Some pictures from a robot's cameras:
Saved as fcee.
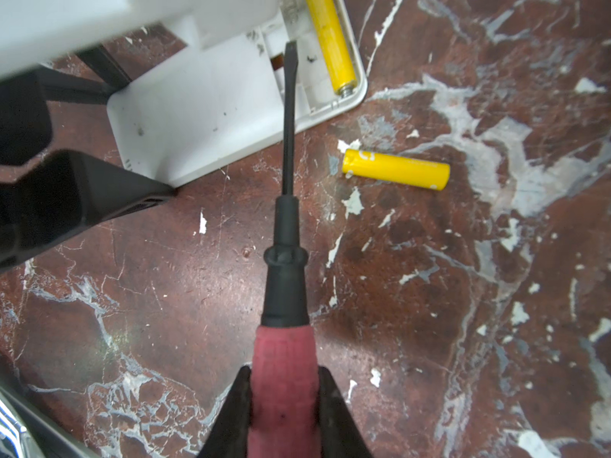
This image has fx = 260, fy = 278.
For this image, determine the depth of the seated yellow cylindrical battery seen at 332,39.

11.2 cm.

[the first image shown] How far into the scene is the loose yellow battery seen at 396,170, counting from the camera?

11.6 cm.

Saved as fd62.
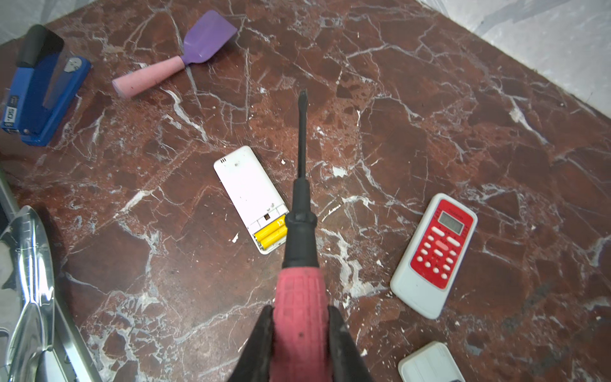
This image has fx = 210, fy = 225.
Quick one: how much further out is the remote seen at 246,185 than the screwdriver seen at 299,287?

18.4 cm.

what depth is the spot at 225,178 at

27.1 cm.

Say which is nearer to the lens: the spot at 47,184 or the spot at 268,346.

The spot at 268,346.

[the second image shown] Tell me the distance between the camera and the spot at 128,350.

22.5 cm.

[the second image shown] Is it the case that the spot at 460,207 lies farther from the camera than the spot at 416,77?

No.

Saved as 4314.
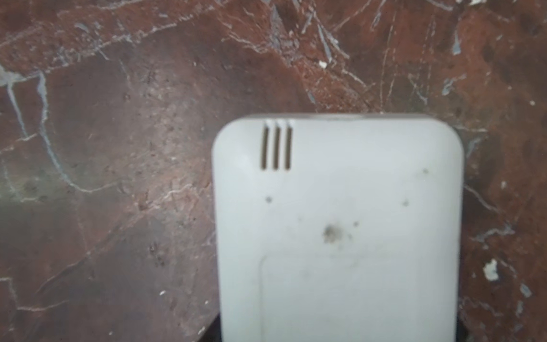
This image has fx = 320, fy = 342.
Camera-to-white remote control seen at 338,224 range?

6.6 cm.

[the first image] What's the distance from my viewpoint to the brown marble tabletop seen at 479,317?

12.3 cm.

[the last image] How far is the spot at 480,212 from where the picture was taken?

10.0 cm.

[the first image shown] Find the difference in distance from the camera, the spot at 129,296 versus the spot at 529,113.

4.0 cm.

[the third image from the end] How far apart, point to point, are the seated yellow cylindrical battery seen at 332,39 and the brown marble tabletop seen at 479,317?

13.1 cm.

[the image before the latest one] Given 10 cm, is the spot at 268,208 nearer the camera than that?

No.

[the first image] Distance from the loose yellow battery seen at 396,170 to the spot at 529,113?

5.5 cm.

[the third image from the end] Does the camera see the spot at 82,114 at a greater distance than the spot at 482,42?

Yes.

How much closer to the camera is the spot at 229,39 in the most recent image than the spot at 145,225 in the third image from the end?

3.6 cm.

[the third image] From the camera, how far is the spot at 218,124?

11.6 cm.

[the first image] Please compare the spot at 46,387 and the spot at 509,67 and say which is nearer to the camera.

The spot at 509,67.

